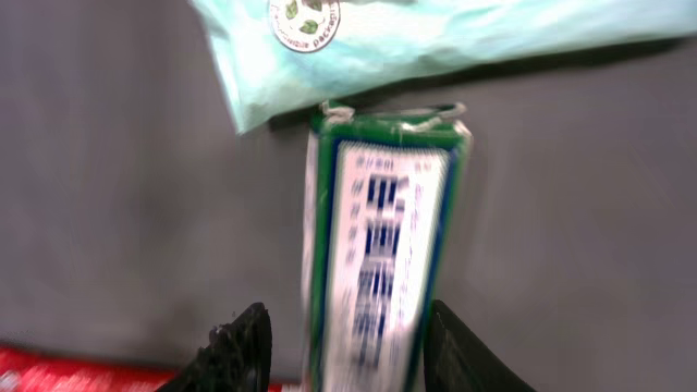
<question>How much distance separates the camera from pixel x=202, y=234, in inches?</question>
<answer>About 4.5 inches.</answer>
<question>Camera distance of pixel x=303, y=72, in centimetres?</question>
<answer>About 7.7 centimetres.</answer>
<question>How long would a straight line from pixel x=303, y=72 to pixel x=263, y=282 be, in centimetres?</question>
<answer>About 7.1 centimetres.</answer>
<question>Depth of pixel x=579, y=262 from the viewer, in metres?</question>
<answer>About 0.111 metres.</answer>
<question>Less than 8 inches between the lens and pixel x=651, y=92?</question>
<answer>Yes.</answer>
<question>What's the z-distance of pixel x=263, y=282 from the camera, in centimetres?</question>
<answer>About 11.7 centimetres.</answer>
